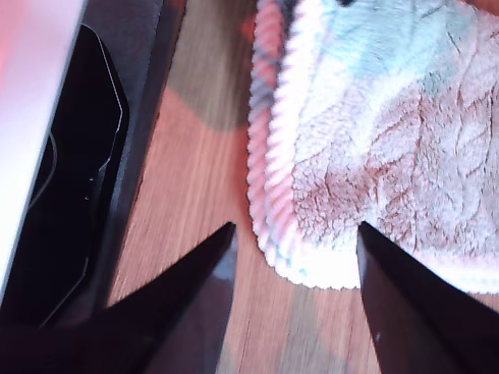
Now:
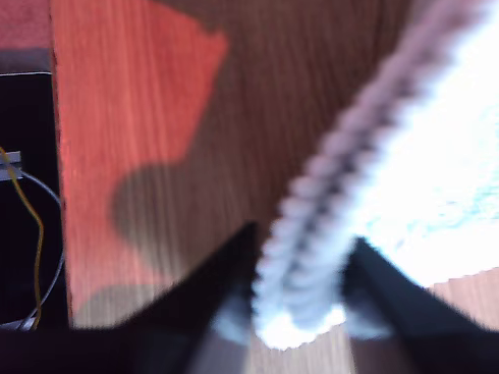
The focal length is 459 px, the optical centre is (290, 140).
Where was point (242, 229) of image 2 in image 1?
on the gripper
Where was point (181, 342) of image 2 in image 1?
on the gripper
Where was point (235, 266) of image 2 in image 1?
on the gripper
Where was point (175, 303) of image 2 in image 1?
on the gripper
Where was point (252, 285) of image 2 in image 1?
on the gripper
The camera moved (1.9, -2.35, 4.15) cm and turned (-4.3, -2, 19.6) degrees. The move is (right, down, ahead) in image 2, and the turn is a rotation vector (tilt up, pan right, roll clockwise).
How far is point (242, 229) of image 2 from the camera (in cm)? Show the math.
In image 1: it moves with the camera, so can't triangulate
Depth by eye ≈ 12.3 cm
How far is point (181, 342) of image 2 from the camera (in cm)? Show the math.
In image 1: it moves with the camera, so can't triangulate
Depth by eye ≈ 6.8 cm
